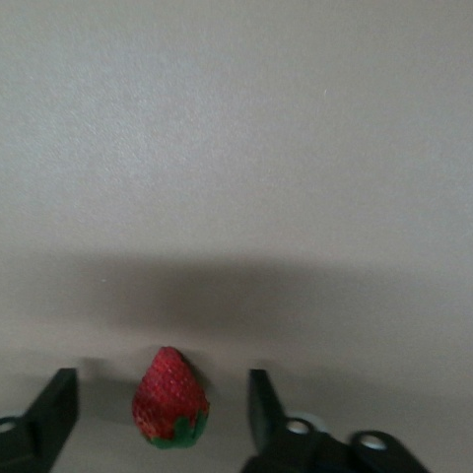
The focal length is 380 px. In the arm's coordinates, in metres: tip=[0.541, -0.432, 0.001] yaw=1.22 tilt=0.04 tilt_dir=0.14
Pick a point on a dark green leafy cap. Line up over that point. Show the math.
Dark green leafy cap: at (182, 434)
Where the gripper would land: (162, 385)
Error right in the image: about 0.009 m
Error up in the image: about -0.013 m
Image right, in the arm's axes = (cos(yaw), sin(yaw)) = (cos(1.22), sin(1.22)) = (0.344, 0.939)
Image up, in the arm's axes = (-sin(yaw), cos(yaw)) = (-0.939, 0.344)
Move = error right * image right + error up * image up = 0.009 * (0.344, 0.939) + (-0.013) * (-0.939, 0.344) = (0.015, 0.004) m
Goal = tip + move = (0.541, -0.432) + (0.015, 0.004) = (0.556, -0.428) m
Length of the move = sqrt(0.015^2 + 0.004^2) = 0.016 m
Lined up already (within 0.02 m)? 0.016 < 0.02, so yes
